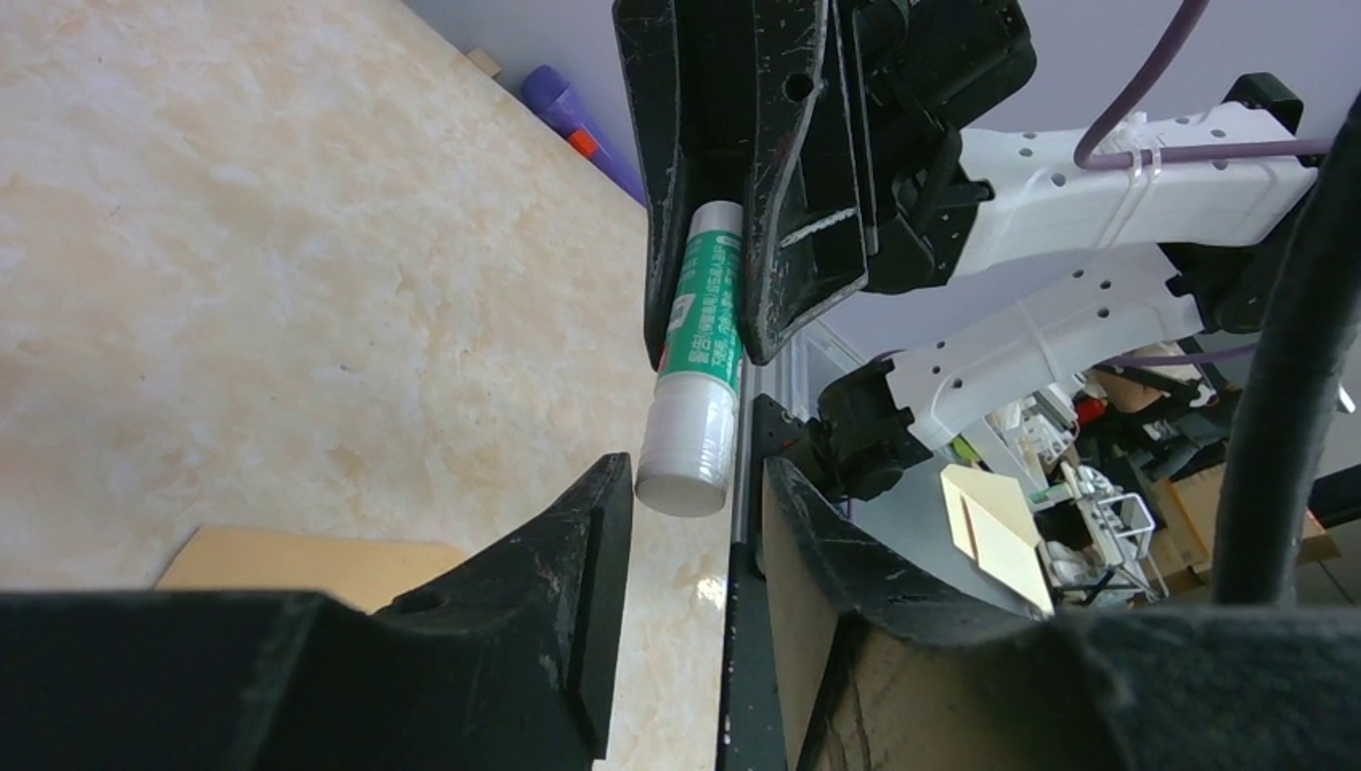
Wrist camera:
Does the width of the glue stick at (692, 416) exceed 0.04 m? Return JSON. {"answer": false}
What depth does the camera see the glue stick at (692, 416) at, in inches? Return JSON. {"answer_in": 5.8}
